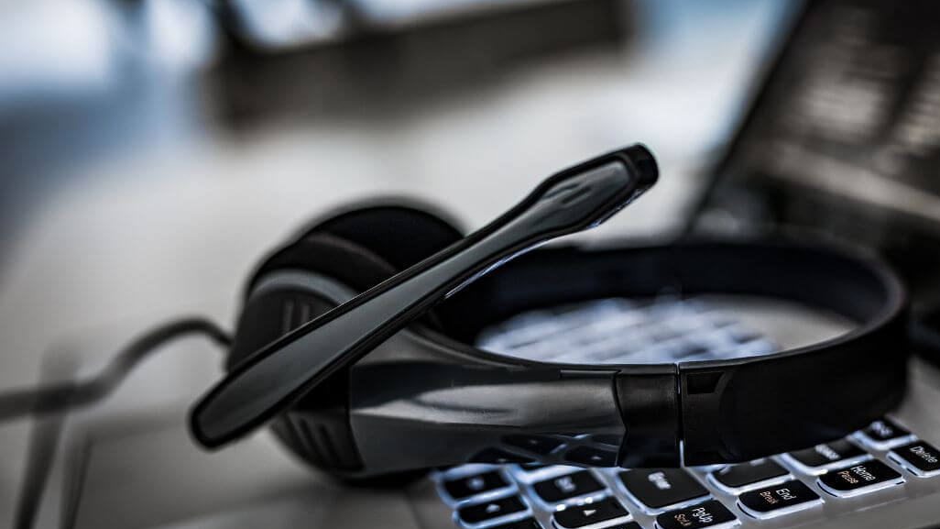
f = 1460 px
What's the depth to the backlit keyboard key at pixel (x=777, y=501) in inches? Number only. 12.0
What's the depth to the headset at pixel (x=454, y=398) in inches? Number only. 12.5
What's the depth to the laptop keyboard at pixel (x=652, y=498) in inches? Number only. 12.2
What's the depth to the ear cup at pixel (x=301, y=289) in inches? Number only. 13.0
